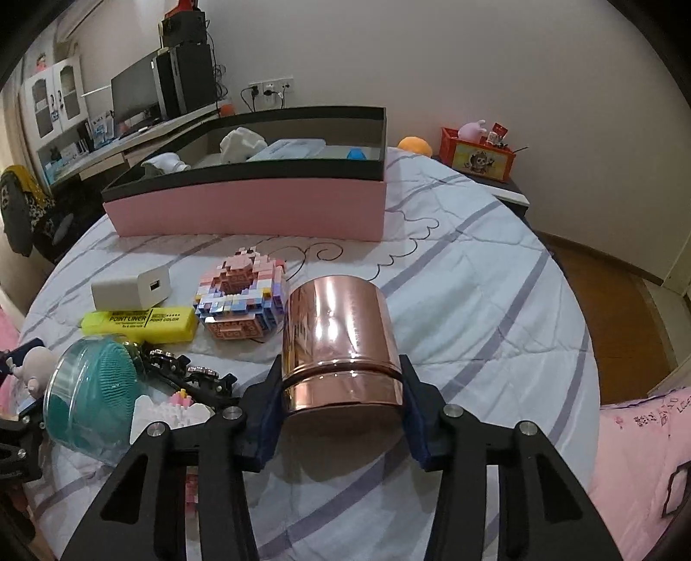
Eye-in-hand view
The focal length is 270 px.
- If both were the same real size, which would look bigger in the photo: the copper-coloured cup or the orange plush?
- The copper-coloured cup
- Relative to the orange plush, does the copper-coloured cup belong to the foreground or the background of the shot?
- The foreground
